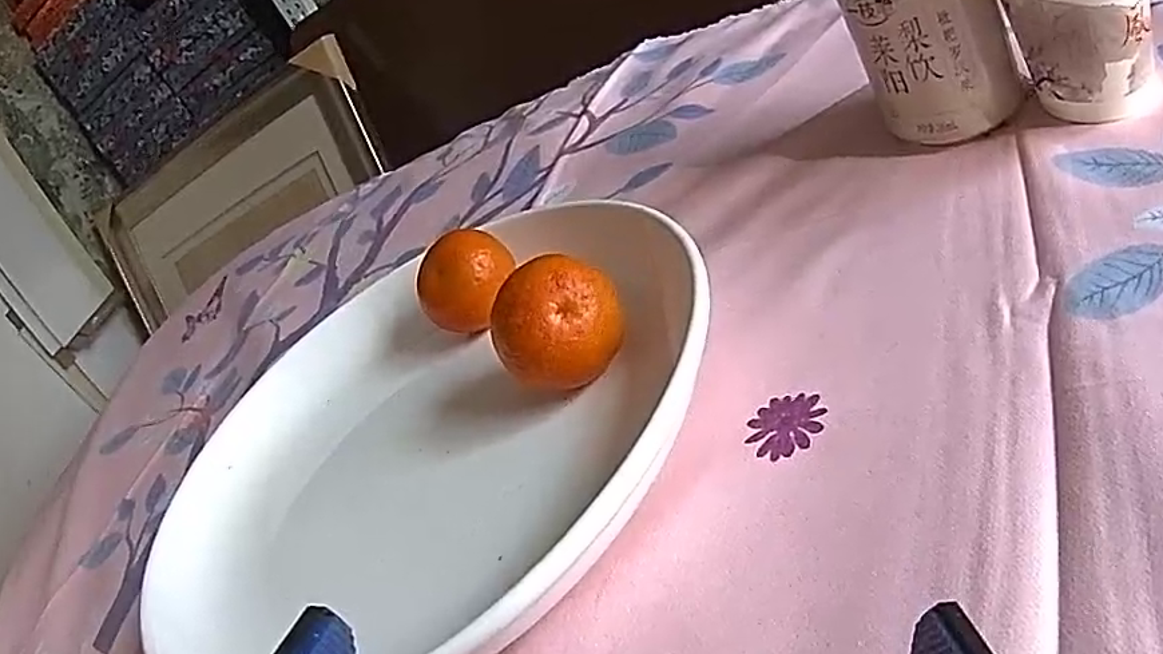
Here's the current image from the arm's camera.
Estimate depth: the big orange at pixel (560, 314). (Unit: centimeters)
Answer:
27.3 cm.
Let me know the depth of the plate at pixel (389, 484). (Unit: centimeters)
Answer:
31.3 cm.
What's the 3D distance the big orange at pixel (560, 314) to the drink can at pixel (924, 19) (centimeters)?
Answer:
17.7 cm.
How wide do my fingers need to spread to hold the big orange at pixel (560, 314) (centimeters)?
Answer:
4.6 cm.
